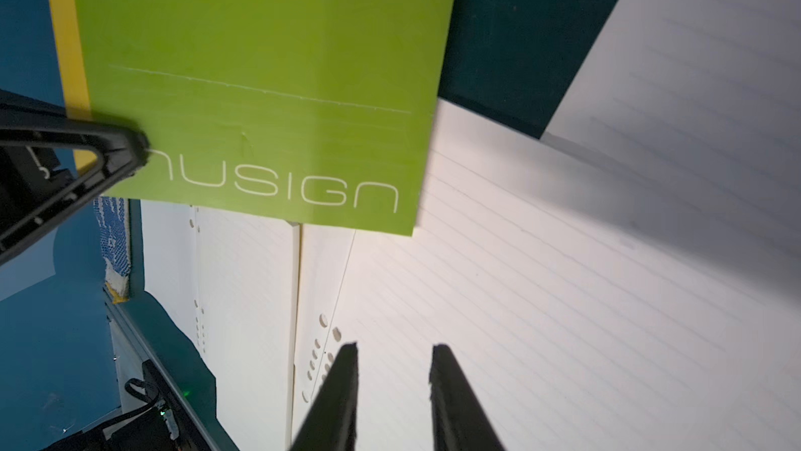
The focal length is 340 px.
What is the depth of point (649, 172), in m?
0.106
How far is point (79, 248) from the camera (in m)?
0.601
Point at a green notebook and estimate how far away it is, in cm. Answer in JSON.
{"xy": [250, 14], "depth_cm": 13.1}
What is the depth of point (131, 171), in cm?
13.8
